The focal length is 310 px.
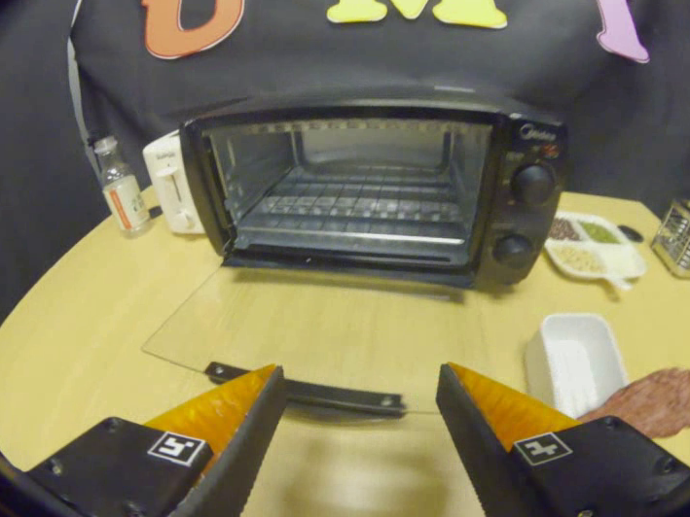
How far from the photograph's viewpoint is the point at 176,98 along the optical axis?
0.550m

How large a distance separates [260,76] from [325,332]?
1.889 ft

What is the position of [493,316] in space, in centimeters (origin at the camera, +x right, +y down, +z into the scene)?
(14.1, 6.5, 27.2)

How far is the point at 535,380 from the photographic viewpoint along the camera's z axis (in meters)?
0.186

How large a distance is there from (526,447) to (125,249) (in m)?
0.567

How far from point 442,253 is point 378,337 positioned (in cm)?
11.3

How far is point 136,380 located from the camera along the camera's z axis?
8.79 inches

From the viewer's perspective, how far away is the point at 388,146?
43.7 centimetres

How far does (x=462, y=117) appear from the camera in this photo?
197mm

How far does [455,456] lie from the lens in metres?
0.164

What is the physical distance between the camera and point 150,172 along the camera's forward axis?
36.9 cm

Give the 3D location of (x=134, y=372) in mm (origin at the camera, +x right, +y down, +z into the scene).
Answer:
(-205, 127, 231)

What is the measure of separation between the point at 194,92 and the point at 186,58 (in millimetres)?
108

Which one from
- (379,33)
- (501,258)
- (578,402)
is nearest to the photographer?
(578,402)

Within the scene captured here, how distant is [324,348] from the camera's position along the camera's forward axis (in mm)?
262

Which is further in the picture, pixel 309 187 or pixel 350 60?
pixel 350 60

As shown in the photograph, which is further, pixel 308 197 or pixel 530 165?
pixel 308 197

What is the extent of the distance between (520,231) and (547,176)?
2.52 inches

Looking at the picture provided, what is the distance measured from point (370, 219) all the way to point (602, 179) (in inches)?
24.57

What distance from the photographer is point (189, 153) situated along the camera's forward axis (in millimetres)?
258

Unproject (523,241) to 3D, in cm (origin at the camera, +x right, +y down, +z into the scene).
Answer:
(15.4, -1.6, 24.1)

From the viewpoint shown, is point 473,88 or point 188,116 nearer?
point 473,88

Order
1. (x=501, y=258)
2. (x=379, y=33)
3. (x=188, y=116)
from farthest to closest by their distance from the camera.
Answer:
(x=188, y=116) > (x=379, y=33) > (x=501, y=258)
